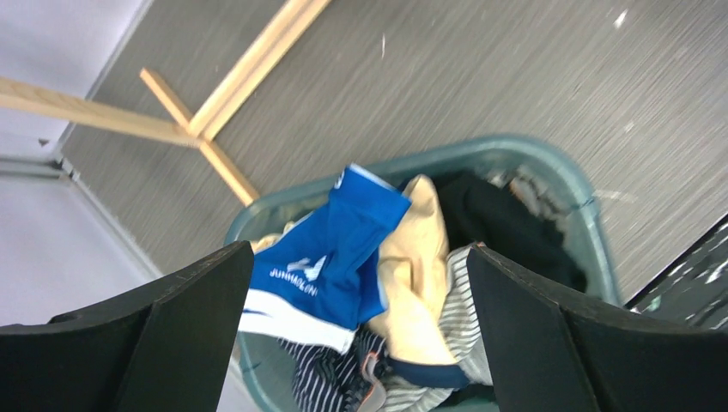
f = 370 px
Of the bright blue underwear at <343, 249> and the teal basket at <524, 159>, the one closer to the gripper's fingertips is the bright blue underwear.
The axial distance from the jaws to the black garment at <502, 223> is 10 centimetres.
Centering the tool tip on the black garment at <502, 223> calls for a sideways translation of 11 centimetres to the right.
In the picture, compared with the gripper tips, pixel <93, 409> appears lower.
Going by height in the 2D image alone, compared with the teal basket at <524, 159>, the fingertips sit lower.
